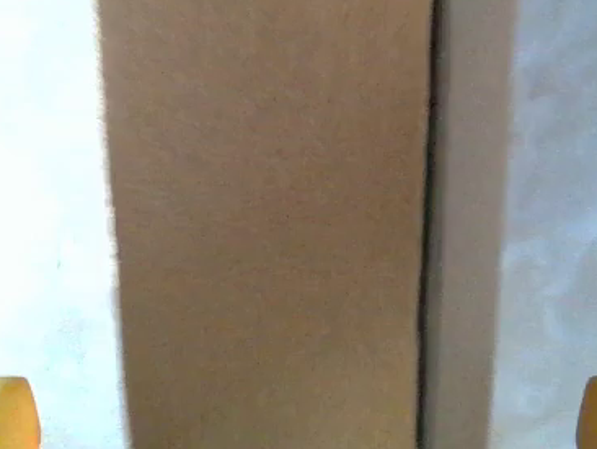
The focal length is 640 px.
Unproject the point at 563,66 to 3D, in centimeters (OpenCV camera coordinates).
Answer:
(9.7, -5.8, 22.8)

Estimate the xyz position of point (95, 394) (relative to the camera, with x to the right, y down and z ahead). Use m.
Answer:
(-0.079, 0.066, 0.256)

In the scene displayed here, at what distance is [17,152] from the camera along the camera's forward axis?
22.6cm

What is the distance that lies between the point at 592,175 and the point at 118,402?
0.666 feet

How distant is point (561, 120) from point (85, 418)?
0.709ft

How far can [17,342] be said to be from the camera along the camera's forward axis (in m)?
0.248

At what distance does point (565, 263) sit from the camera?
0.825 feet

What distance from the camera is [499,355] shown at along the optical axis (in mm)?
262

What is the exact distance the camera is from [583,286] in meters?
0.255

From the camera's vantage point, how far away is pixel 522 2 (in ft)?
0.723

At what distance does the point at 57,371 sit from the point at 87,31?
129 mm

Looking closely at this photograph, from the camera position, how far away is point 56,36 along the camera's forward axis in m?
0.215

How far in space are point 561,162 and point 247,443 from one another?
0.188 meters

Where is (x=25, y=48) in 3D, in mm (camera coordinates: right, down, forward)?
(-94, -60, 216)

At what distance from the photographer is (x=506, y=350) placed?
0.857 ft

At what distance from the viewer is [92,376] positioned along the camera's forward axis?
0.254 m

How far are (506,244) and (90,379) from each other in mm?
169
